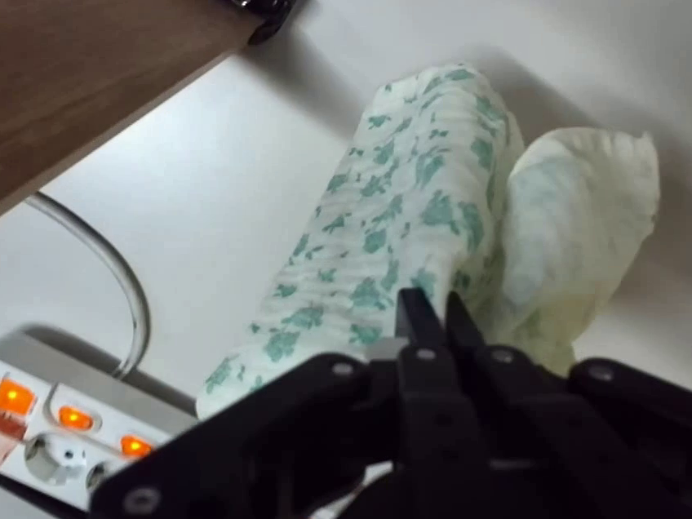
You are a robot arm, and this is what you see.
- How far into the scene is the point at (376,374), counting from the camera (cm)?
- 12.8 centimeters
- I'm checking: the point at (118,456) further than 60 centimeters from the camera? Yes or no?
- No
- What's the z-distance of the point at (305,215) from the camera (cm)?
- 38.4 centimeters
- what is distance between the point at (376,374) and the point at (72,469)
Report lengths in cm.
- 34.1 centimeters
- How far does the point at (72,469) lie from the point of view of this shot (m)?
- 0.389 meters
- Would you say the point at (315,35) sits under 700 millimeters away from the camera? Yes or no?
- Yes
